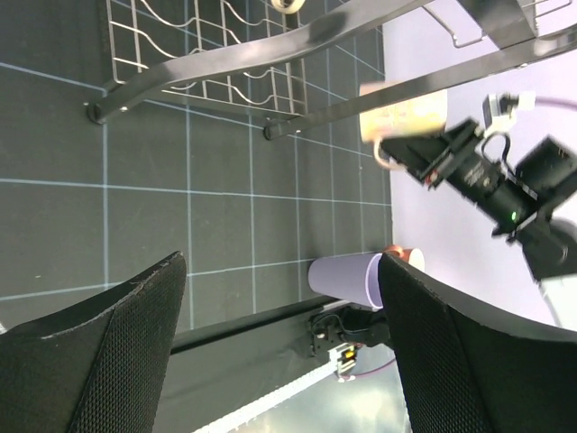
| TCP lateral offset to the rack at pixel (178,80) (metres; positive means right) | -0.083 |
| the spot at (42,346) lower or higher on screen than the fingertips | lower |
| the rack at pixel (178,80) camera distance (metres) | 0.280 |
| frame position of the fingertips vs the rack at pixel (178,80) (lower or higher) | lower |
